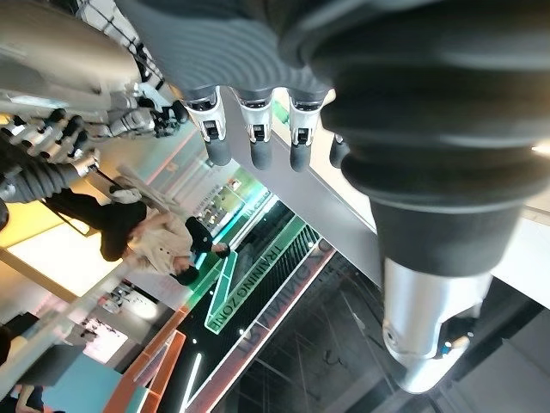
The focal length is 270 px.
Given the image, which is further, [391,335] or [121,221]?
[121,221]

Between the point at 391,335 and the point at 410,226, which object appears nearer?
the point at 410,226

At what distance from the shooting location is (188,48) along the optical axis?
7.4 cm

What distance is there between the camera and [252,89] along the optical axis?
0.09 meters

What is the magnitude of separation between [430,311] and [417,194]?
4.7cm

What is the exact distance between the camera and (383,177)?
0.214ft

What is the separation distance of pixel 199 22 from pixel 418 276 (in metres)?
0.09

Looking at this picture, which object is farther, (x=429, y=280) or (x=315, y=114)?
(x=315, y=114)

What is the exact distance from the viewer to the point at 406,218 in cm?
7.1

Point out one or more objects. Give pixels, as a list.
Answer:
- person (162, 244)

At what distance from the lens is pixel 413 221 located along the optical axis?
7.1 cm

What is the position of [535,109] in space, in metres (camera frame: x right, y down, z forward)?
(0.045, -0.020, 0.047)

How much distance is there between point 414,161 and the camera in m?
0.06

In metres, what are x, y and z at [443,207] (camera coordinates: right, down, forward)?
(0.037, -0.004, 0.061)

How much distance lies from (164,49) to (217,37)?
0.059 feet

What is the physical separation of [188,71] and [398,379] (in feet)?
0.50

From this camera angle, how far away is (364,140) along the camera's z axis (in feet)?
0.21

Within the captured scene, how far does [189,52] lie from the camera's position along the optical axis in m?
0.08
